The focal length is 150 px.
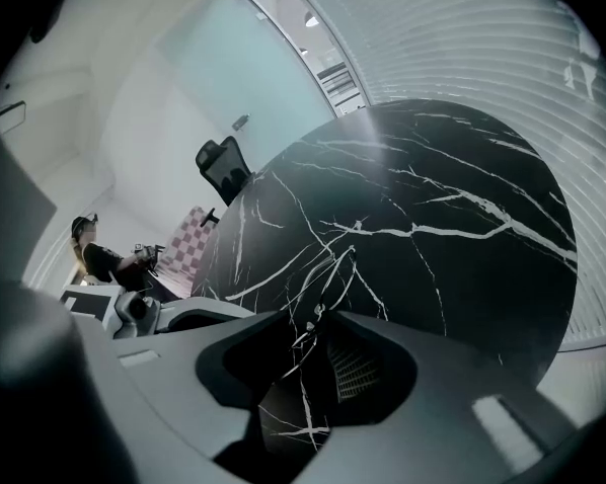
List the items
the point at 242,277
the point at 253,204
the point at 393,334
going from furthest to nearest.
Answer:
the point at 253,204, the point at 242,277, the point at 393,334

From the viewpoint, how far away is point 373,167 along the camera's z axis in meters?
0.21

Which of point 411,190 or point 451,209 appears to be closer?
point 451,209

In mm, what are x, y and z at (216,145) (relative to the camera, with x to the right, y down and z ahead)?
(-834, -905, 1193)

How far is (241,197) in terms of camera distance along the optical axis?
55.6cm

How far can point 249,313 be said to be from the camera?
141mm

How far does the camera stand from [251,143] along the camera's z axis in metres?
1.46

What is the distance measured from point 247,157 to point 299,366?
6.267ft

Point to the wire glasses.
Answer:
(318, 310)

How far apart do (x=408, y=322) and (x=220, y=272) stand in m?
0.35

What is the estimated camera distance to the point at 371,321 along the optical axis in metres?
0.08

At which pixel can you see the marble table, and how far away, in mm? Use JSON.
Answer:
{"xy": [443, 184], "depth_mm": 131}

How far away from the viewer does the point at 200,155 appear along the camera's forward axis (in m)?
1.23

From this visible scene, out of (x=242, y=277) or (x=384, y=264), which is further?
(x=242, y=277)

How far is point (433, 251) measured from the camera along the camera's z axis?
11.0 cm

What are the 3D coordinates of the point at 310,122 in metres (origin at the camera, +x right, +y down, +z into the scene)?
(0.068, -1.287, 1.370)

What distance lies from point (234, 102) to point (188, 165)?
91.9 cm

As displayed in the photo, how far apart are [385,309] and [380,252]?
5.6 centimetres

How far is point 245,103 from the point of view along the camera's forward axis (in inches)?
45.38
